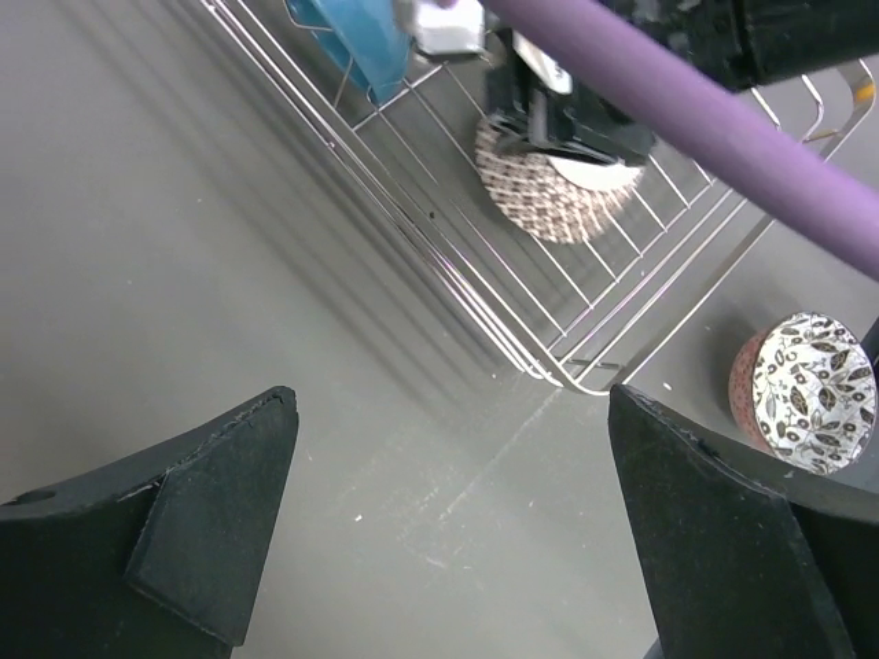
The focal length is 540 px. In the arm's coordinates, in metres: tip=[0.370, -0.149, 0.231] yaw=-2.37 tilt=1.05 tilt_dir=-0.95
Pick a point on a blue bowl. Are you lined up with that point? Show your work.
Blue bowl: at (361, 33)
Spot straight below the gripper: (373, 410)
Gap right in the picture ≈ -0.022 m
Gap up in the picture ≈ 0.190 m
Picture right, in the arm's axes = (cos(yaw), sin(yaw)) = (cos(-2.37), sin(-2.37)) = (-0.717, -0.697)
Picture up, in the arm's axes = (-sin(yaw), cos(yaw)) = (0.697, -0.717)
Move = gap right × picture right + gap up × picture up = -0.022 × (-0.717, -0.697) + 0.190 × (0.697, -0.717) = (0.148, -0.121) m
Target = tip + move = (0.370, -0.149) + (0.148, -0.121) = (0.518, -0.270) m
Length of the move = √(0.148² + (-0.121)²) = 0.191 m
Lined up (within 0.02 m)? 0.191 ≥ 0.02, so no
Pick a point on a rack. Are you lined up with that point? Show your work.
Rack: at (559, 308)
Spot straight below the gripper: (373, 410)
Gap right in the picture ≈ 0.135 m
Gap up in the picture ≈ 0.075 m
Picture right, in the arm's axes = (cos(yaw), sin(yaw)) = (cos(-2.37), sin(-2.37)) = (-0.717, -0.697)
Picture up, in the arm's axes = (-sin(yaw), cos(yaw)) = (0.697, -0.717)
Move = gap right × picture right + gap up × picture up = 0.135 × (-0.717, -0.697) + 0.075 × (0.697, -0.717) = (-0.045, -0.148) m
Target = tip + move = (0.370, -0.149) + (-0.045, -0.148) = (0.325, -0.297) m
Length of the move = √((-0.045)² + (-0.148)²) = 0.155 m
Lined up (within 0.02 m)? 0.155 ≥ 0.02, so no
